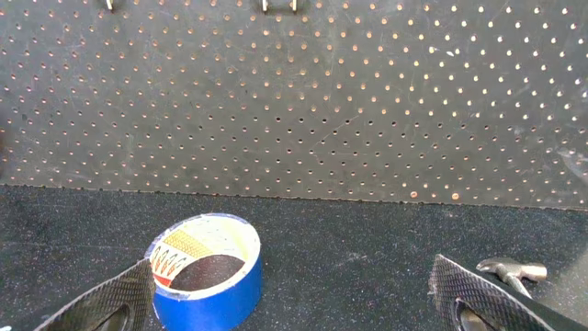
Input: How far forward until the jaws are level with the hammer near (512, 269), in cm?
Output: ~12.2 cm
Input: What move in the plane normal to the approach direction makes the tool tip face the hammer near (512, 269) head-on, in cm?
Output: Right: 19.4 cm, down: 13.2 cm
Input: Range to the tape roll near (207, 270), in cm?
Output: ~28.1 cm
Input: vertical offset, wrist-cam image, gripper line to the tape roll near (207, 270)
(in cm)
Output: Down: 14.4 cm
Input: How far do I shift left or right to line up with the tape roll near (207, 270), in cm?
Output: Left: 8.2 cm
